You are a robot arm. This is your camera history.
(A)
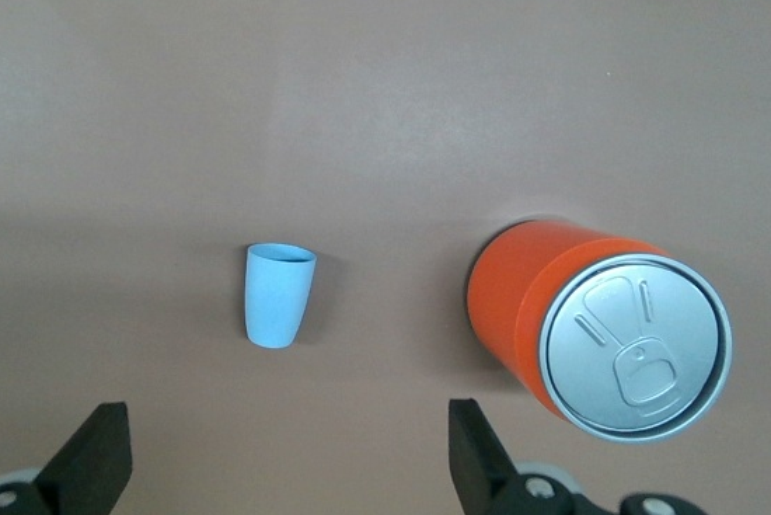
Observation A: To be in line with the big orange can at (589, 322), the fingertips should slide 23.7cm to the right.
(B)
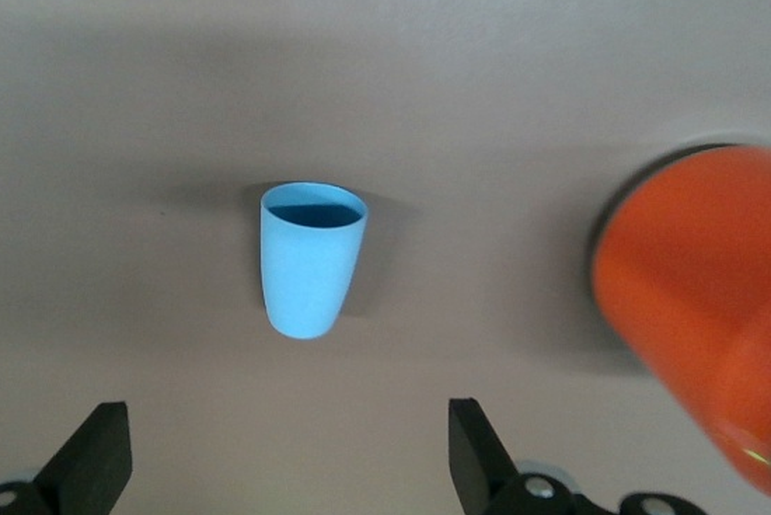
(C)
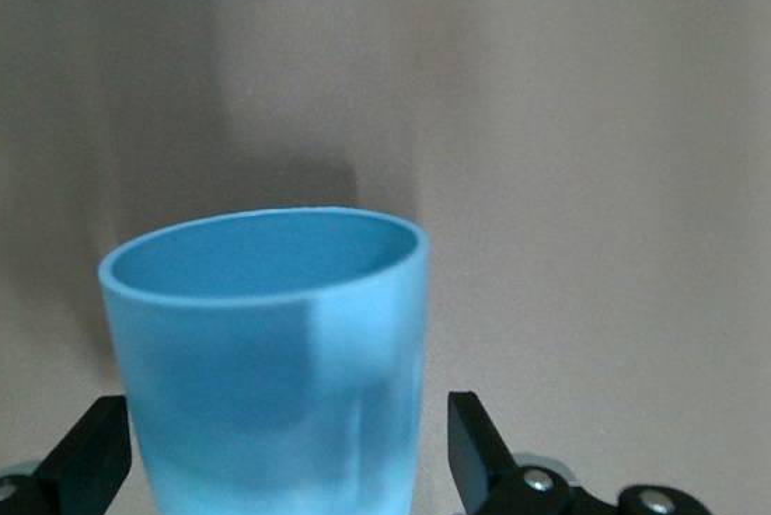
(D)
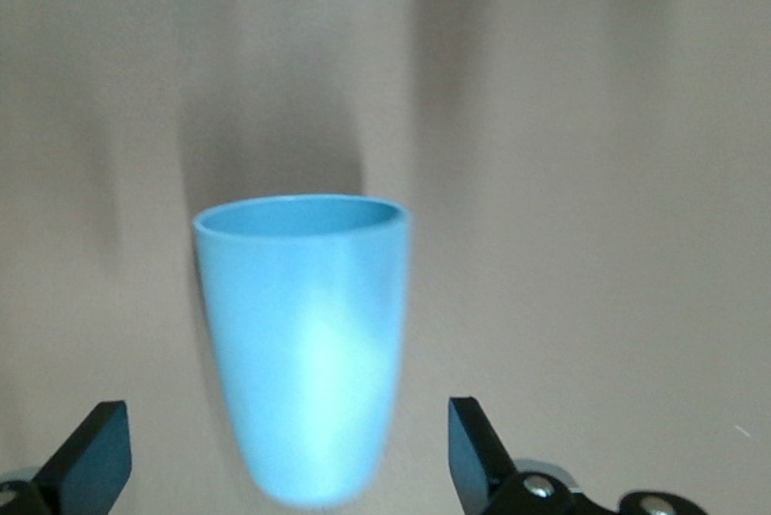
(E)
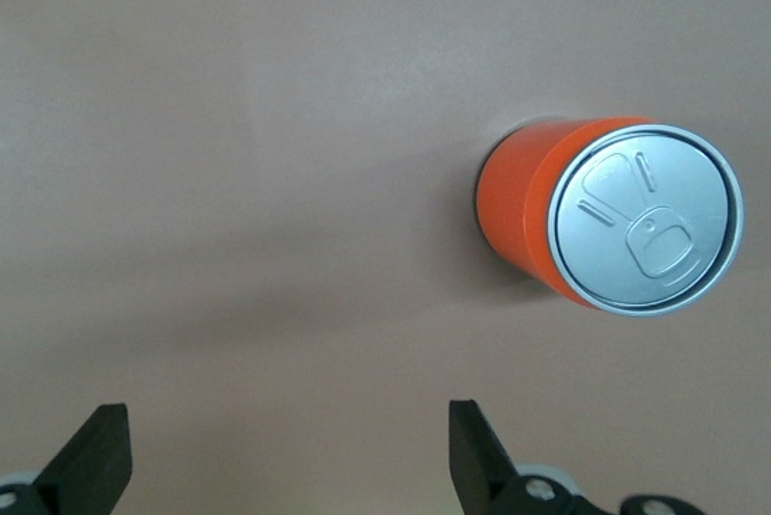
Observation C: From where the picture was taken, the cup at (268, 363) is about 11.5cm away.
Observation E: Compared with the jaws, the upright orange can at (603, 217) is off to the right.
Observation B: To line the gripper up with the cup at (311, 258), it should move 0.3cm to the right and 0.1cm up.
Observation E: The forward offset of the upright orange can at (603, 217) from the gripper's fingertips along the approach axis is 29.7cm.
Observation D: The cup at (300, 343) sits 2.8cm from the gripper's fingertips.
